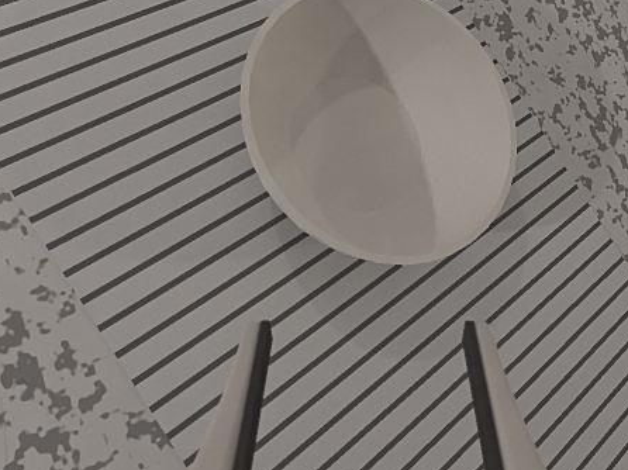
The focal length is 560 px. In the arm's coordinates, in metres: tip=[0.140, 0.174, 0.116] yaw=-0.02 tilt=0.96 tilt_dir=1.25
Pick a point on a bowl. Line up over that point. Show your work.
Bowl: at (378, 121)
Where the gripper would land if it went straight down: (270, 334)
Error right in the image ≈ 0.045 m
Error up in the image ≈ 0.095 m
Image right, in the arm's axes = (cos(yaw), sin(yaw)) = (cos(-0.02), sin(-0.02)) = (1.000, -0.020)
Image up, in the arm's axes = (-sin(yaw), cos(yaw)) = (0.020, 1.000)
Move = error right * image right + error up * image up = 0.045 * (1.000, -0.020) + 0.095 * (0.020, 1.000) = (0.047, 0.094) m
Goal = tip + move = (0.140, 0.174) + (0.047, 0.094) = (0.187, 0.268) m
Distance to move = sqrt(0.047^2 + 0.094^2) = 0.105 m
Lined up before the move (within 0.02 m)? 0.105 >= 0.02, so no
